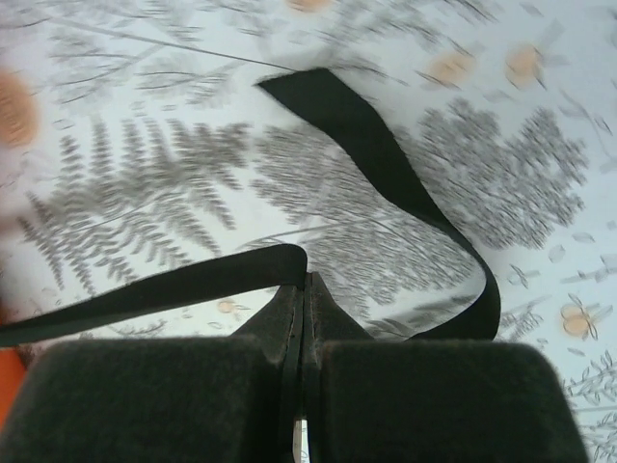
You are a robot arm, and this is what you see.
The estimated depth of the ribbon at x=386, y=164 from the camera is 17.1 cm.
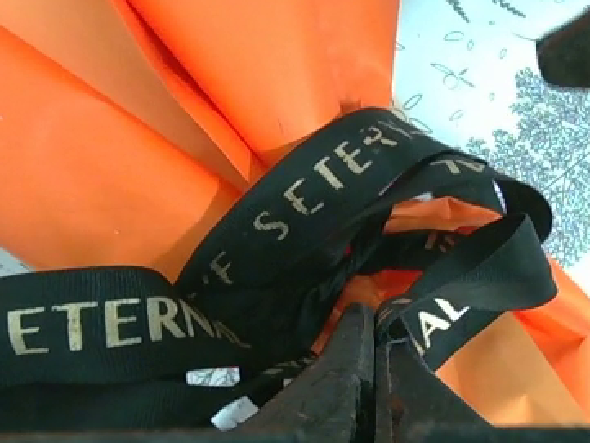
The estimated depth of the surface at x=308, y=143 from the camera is 18.1 cm.
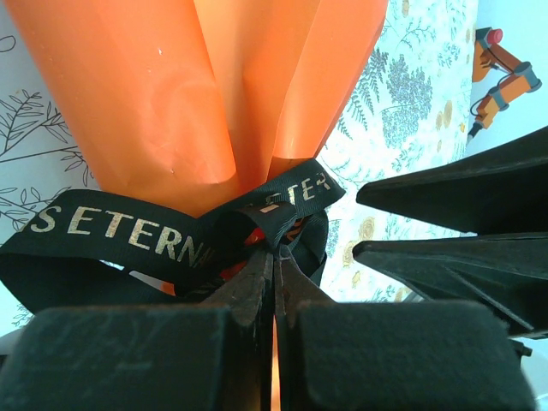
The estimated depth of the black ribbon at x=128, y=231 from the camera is 10.8 cm.
